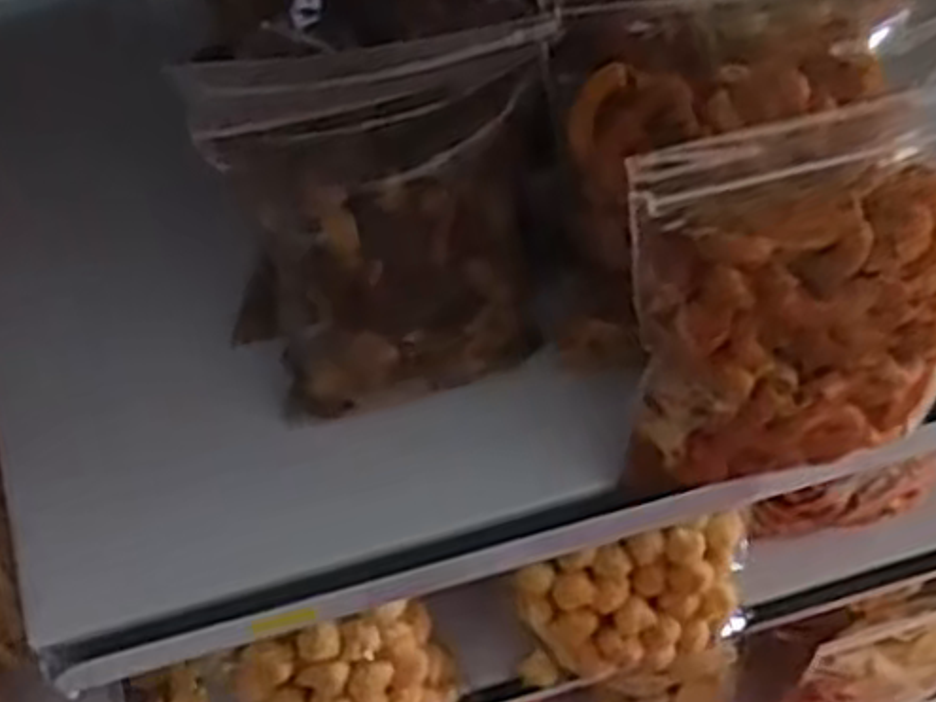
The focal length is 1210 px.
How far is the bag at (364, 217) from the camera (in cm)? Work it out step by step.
Endpoints: (361, 48), (361, 410)
Actual span ≈ 10.3 cm
Span in pixels = 410 - 48 = 362 px
Distance from the camera = focal length · actual span / span in pixels = 1210 · 10.3 / 362 = 34.4 cm
